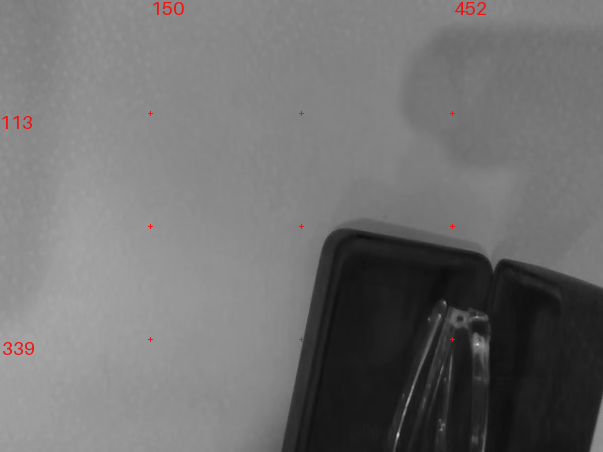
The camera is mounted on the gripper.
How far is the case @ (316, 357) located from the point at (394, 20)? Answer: About 5.1 in.
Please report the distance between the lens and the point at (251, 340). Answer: About 8.4 in.
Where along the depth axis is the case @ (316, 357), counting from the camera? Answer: About 8.5 in.
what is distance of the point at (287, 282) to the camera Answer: About 8.5 in.
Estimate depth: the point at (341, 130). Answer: About 8.4 in.
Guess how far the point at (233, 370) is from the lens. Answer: About 8.4 in.
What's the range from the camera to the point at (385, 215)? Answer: About 8.6 in.
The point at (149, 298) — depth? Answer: About 8.2 in.
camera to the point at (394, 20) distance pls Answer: About 8.4 in.
